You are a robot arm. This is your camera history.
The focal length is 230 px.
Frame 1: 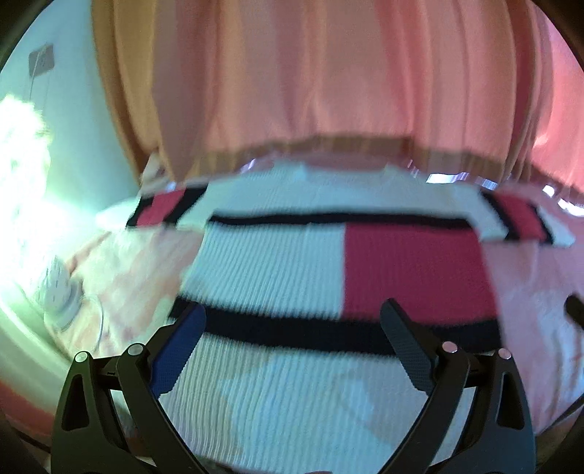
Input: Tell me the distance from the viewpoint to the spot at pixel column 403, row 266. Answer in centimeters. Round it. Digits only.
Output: 28
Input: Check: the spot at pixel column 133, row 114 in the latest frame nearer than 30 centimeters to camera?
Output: No.
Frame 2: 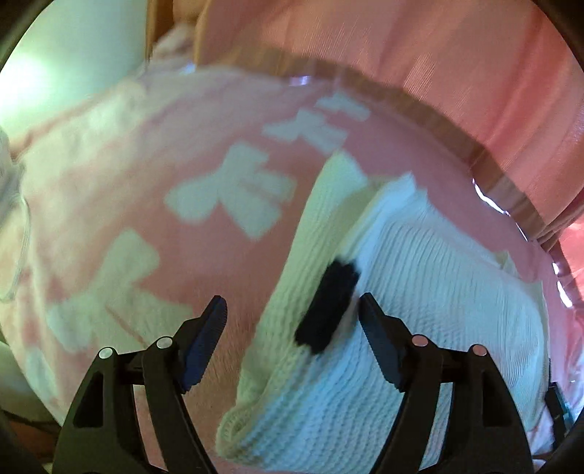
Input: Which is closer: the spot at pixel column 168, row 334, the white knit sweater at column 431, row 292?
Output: spot at pixel column 168, row 334
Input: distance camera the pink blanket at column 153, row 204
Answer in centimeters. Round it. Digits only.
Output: 17
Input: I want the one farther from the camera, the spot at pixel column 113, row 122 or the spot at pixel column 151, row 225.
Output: spot at pixel column 113, row 122
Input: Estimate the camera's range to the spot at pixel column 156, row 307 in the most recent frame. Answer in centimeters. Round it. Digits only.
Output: 13
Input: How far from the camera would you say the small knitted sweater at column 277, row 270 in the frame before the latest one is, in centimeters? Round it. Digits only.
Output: 31
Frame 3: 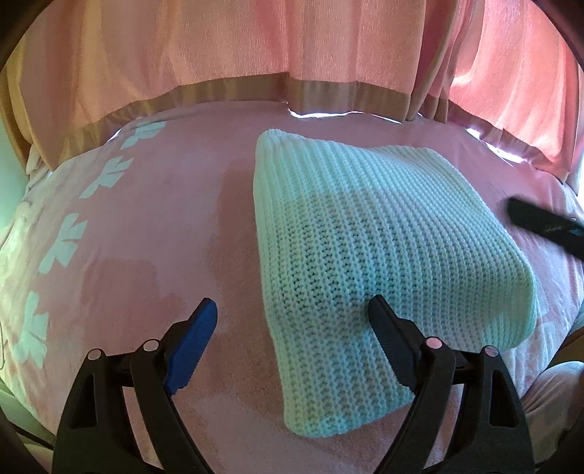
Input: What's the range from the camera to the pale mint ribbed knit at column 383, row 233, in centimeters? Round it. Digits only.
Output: 14
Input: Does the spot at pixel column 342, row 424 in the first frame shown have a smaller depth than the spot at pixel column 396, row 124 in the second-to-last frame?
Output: Yes.
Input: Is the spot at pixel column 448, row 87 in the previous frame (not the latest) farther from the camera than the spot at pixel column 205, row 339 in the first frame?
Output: Yes.
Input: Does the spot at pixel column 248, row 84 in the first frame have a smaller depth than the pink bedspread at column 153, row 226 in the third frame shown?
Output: No.
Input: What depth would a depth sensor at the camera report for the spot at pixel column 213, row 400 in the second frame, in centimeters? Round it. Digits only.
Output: 10
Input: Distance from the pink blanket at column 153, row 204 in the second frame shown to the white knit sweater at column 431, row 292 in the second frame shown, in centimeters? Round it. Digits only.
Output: 25
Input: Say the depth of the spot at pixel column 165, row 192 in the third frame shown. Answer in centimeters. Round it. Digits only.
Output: 26
